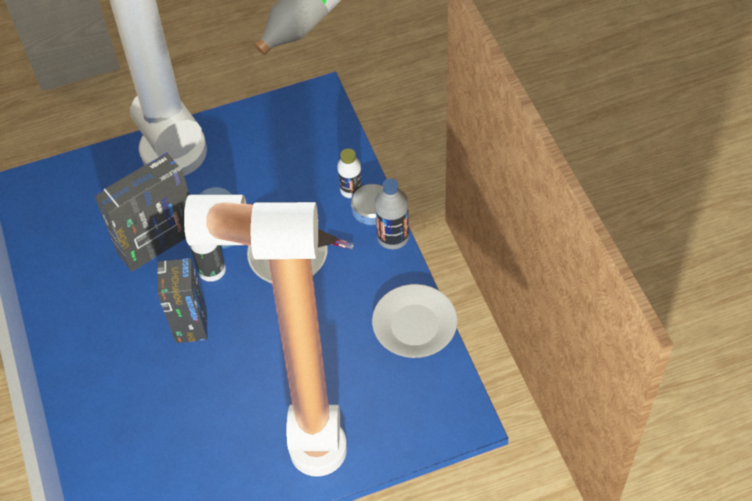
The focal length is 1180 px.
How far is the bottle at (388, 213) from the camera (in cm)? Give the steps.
True span ~ 6.2 cm
Opposite edges: (375, 214), (407, 213)
Span in pixels = sqrt((407 - 375)**2 + (214 - 213)**2) = 32 px
Distance = focal length * true span / span in pixels = 1180 * 6.2 / 32 = 228.6 cm
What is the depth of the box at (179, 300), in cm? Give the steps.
True span ~ 8.0 cm
Opposite edges: (162, 306), (202, 294)
Span in pixels = sqrt((202 - 162)**2 + (306 - 294)**2) = 42 px
Distance = focal length * true span / span in pixels = 1180 * 8.0 / 42 = 224.8 cm
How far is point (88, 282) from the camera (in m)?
2.363
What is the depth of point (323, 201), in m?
2.452
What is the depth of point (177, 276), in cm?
214.5
